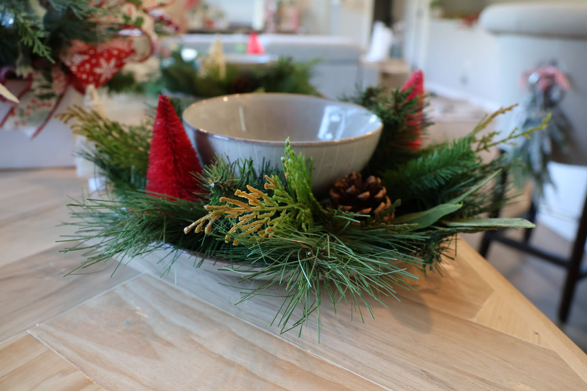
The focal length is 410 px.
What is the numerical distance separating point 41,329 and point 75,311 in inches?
0.9

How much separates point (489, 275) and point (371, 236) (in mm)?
148

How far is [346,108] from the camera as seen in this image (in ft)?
1.42

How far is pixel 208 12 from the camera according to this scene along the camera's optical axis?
4730mm

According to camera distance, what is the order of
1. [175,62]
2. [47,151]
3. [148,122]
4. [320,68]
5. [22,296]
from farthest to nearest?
[320,68] > [175,62] > [47,151] > [148,122] > [22,296]

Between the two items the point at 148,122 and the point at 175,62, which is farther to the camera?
the point at 175,62

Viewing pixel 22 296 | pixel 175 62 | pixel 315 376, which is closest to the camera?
pixel 315 376

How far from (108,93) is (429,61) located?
16.3ft

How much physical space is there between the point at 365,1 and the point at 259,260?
5.39 m

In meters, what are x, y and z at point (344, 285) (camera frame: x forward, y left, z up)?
(0.31, -0.04, -0.07)

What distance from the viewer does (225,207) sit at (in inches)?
8.9

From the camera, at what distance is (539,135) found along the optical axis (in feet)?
2.84

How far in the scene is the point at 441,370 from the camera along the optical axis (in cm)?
25

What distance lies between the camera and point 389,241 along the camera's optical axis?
29 cm

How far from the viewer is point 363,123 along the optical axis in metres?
0.41

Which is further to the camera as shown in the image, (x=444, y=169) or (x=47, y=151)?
(x=47, y=151)

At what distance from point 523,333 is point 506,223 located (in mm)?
97

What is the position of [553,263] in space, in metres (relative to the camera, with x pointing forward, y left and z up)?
(1.10, -0.70, -0.18)

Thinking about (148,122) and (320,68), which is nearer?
(148,122)

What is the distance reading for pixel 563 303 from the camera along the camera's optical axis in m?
1.08

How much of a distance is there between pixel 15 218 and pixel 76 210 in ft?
0.19

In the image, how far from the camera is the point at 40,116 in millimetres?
490

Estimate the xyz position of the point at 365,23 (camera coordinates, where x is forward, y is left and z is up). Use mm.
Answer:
(5137, -907, 2169)
